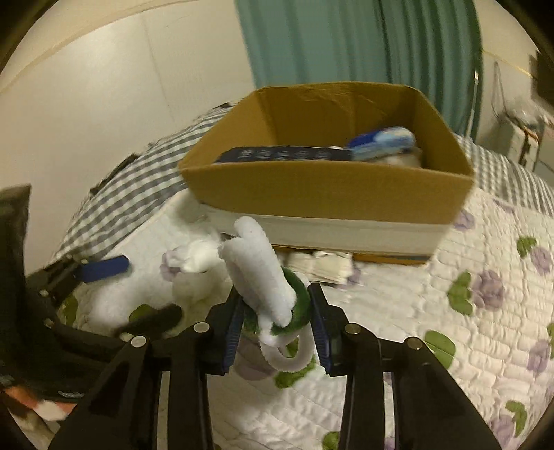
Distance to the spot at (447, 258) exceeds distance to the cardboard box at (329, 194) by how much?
Something like 3.4 centimeters.

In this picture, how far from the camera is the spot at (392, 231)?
Somewhere near 13.9 centimeters.

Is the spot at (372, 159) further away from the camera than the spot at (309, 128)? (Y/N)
N

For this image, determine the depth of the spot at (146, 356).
Approximately 5.6 centimeters.

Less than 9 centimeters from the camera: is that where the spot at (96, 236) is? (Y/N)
N

